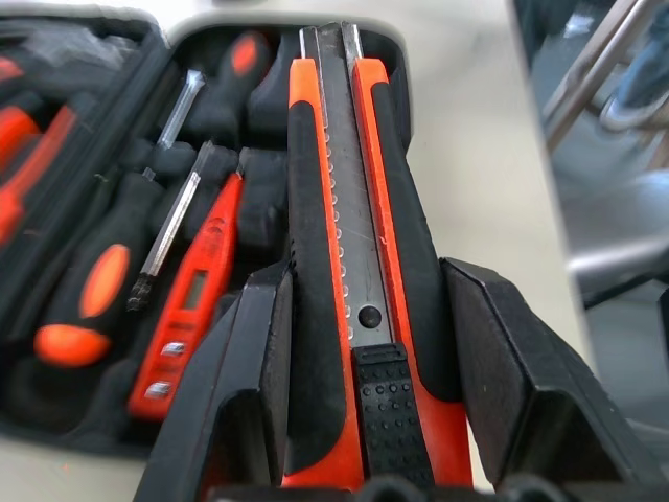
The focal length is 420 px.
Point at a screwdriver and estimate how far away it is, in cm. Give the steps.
Location: (205, 269)
Edge pixels: (171, 286), (215, 303)
Apparent span = sqrt((215 - 171)^2 + (303 - 286)^2) = 47 px
True span ≈ 1.8 cm
Depth = focal length * true span / apparent span = 420 * 1.8 / 47 = 16.1 cm
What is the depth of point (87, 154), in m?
0.190
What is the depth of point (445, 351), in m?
0.081
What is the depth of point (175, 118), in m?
0.220
